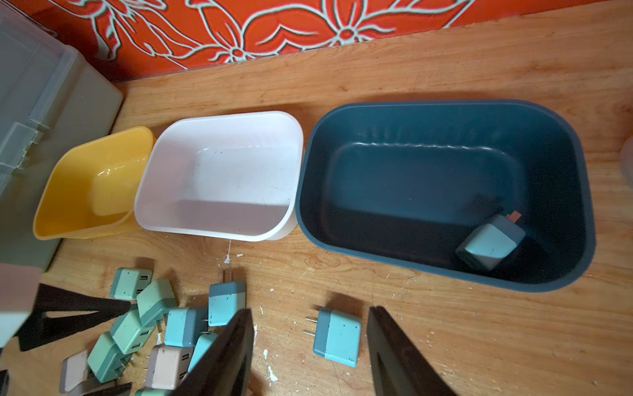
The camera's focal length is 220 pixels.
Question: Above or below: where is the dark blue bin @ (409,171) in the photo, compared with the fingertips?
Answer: above

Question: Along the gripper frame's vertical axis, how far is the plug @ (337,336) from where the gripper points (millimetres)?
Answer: 138 mm down

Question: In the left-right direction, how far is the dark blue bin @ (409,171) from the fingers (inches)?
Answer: 5.0 in to the right

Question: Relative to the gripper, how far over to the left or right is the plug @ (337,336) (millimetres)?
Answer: 28 mm to the right

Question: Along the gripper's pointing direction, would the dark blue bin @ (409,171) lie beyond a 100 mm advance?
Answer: yes

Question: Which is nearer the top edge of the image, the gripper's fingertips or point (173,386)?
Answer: the gripper's fingertips

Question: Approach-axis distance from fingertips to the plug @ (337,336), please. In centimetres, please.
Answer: 8.1 cm

